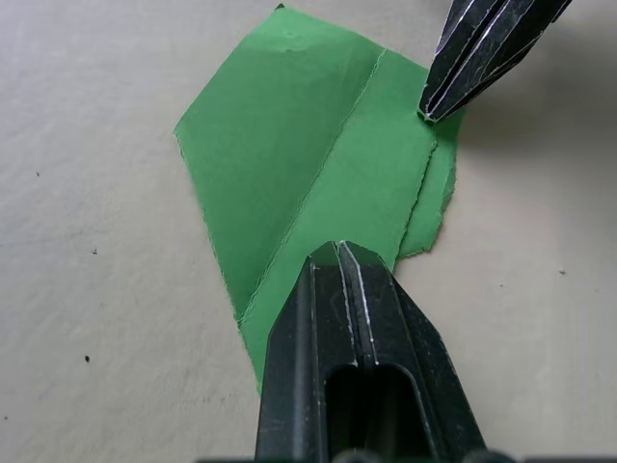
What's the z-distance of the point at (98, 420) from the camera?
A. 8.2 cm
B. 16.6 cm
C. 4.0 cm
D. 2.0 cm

A. 8.2 cm

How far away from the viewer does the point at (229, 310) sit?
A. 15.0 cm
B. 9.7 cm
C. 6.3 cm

B. 9.7 cm

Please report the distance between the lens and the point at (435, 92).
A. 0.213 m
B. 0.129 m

B. 0.129 m

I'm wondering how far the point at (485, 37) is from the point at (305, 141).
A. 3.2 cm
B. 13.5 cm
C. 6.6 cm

C. 6.6 cm

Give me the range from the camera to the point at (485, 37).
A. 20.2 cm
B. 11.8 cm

B. 11.8 cm

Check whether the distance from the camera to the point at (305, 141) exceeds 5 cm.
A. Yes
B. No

A. Yes

